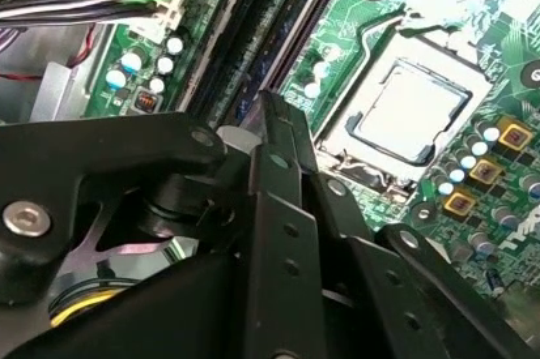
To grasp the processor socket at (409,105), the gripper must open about 6.5cm.
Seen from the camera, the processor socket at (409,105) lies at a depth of 20.5cm.
